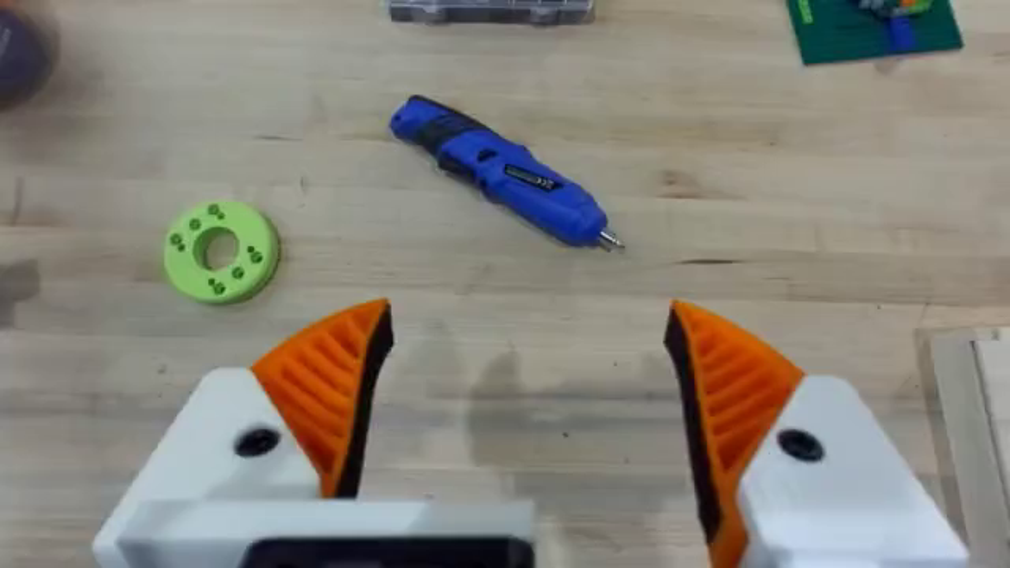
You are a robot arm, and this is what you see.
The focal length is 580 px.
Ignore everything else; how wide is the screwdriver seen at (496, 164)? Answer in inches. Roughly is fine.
I'd put it at 2 inches.
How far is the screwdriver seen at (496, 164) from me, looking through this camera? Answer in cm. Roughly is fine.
Somewhere near 48 centimetres.
